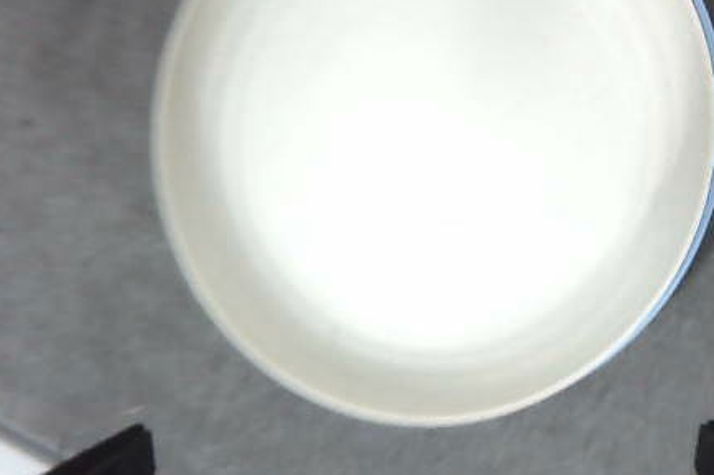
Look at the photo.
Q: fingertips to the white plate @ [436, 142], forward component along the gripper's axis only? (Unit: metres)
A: 0.190 metres
